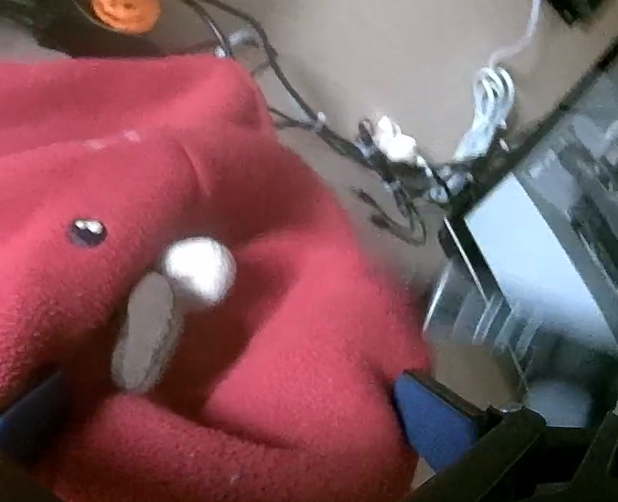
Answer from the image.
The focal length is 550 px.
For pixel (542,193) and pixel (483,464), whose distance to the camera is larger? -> I think pixel (542,193).
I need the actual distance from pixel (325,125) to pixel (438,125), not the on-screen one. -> Somewhere around 0.15 m.
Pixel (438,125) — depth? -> Close to 0.64 m.
